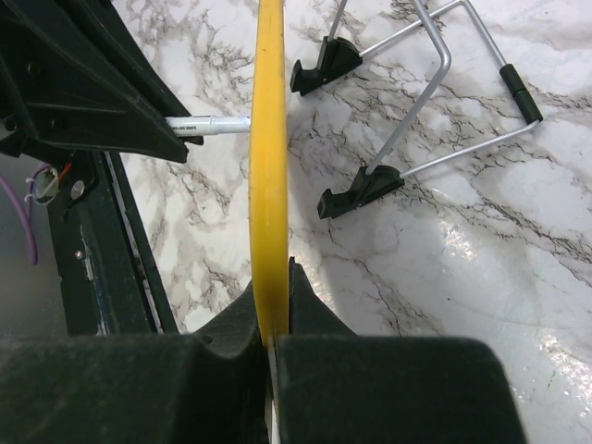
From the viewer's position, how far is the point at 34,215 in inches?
22.40

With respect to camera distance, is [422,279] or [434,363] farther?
[422,279]

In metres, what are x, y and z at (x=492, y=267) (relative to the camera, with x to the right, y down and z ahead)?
(0.139, 0.031, 0.258)

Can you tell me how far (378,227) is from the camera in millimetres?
305

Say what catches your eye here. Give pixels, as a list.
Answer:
- wire stand (435, 102)

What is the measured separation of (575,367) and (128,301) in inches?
16.40

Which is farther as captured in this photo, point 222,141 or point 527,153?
point 222,141

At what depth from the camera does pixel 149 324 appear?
0.39 meters

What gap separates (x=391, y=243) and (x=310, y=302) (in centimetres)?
20.9

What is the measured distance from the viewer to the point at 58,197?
1.803 ft

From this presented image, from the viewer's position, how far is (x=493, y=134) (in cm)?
28.2

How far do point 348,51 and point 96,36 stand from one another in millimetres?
230

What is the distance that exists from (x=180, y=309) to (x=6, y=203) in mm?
462

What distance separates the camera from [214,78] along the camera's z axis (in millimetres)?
458

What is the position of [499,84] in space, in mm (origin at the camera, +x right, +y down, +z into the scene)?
(163, -113, 290)

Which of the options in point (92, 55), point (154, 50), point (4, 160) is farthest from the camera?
point (4, 160)

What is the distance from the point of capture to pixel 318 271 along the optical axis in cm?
31.9

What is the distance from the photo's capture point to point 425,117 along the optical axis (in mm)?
312
